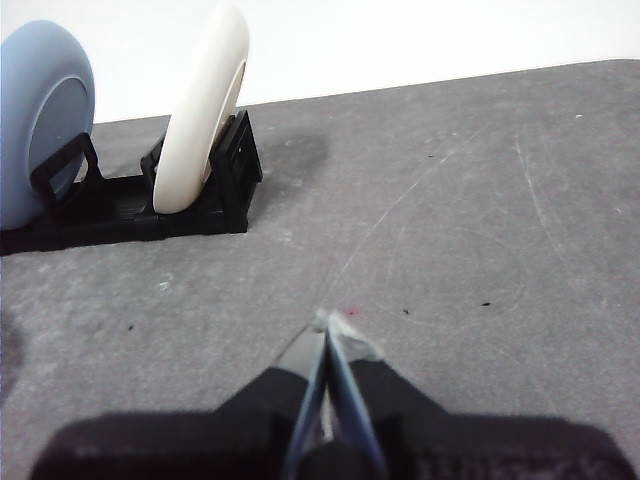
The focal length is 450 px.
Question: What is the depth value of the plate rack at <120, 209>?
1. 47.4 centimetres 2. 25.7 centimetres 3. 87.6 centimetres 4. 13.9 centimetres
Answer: 1

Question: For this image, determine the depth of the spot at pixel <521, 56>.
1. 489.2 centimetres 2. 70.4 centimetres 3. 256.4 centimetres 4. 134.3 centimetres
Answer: 2

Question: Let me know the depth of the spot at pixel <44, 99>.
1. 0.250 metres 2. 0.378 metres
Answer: 2

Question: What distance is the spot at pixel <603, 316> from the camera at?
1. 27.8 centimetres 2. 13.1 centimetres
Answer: 1

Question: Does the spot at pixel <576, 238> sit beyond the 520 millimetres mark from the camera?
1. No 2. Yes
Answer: 1

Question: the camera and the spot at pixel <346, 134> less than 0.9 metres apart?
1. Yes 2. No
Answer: 1

